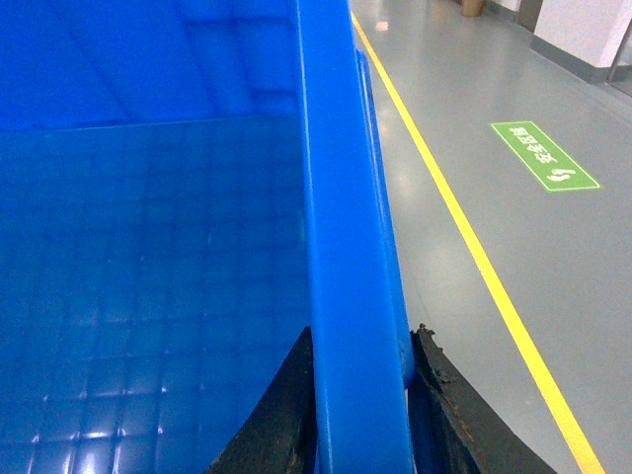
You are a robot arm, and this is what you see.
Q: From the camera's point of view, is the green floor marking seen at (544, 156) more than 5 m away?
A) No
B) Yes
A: A
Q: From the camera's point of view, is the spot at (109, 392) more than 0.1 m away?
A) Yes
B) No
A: A
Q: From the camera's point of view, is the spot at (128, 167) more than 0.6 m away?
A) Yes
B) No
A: B
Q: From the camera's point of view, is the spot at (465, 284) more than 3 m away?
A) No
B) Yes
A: A
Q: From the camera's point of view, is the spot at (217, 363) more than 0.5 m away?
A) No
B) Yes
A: A
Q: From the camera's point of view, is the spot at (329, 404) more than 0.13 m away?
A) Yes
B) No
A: B
